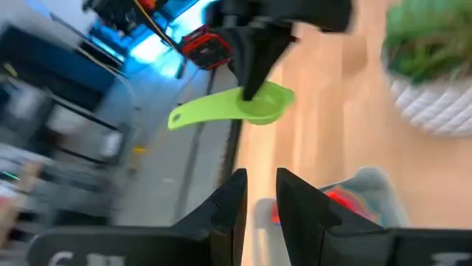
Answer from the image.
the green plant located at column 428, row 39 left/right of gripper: right
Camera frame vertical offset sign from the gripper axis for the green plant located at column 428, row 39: up
